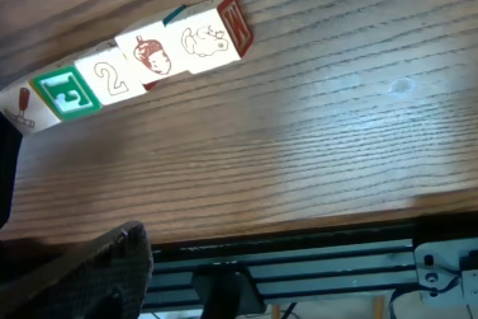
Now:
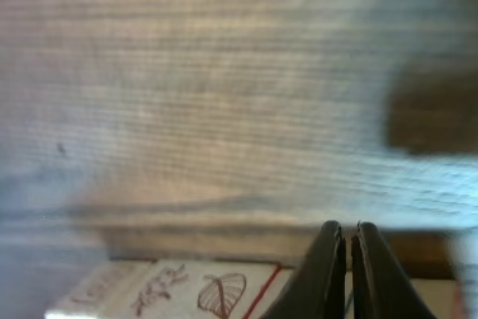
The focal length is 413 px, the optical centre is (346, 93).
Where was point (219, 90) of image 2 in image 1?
out of view
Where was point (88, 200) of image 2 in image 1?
[13, 27]
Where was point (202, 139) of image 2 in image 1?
out of view
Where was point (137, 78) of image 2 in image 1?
out of view
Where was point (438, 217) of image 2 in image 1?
out of view
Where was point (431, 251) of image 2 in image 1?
out of view
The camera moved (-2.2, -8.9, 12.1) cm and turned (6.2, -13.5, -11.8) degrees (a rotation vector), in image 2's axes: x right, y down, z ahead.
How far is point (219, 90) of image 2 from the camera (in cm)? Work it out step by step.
Match in image 1: out of view, so can't triangulate
Depth by eye ~ 12.6 cm
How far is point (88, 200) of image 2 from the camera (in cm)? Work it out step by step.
Match in image 1: (13, 27)
Lens distortion: small
Corrected for the turn = (13, 27) rotated by (-6.2, 13.5, 11.8) degrees = (166, 30)
Parallax in y = 30 - 200 = -170 px
Pixels from centre = 30 - 93 = -63 px
Depth = (focal length * move down - pixels from centre * move ahead) / parallax = (413 * (-8.9) - (-63) * 12.1) / (-170) = (-3675.7 - (-762.3)) / (-170) = -2913.4 / (-170) = 17.1 cm
